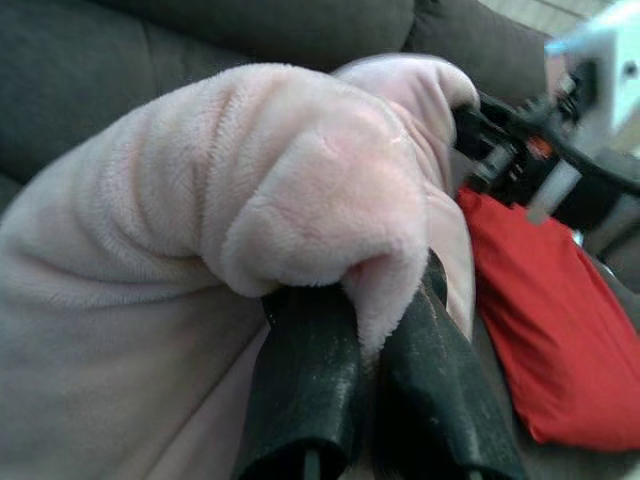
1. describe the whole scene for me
Two dark gripper fingers at the bottom of the frame are up against a bunched, fluffy pale pink fabric. Behind it is a dark grey sofa, with a red fabric item on the right. Some blurry black and white hardware shows at the upper right.
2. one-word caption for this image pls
Blanket
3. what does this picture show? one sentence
A wrist camera view of dark gripper fingers at a fold of soft pale pink fabric over a grey sofa, with a red cloth item to the right.
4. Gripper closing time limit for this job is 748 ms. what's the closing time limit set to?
748 ms
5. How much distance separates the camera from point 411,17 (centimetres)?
70 centimeters
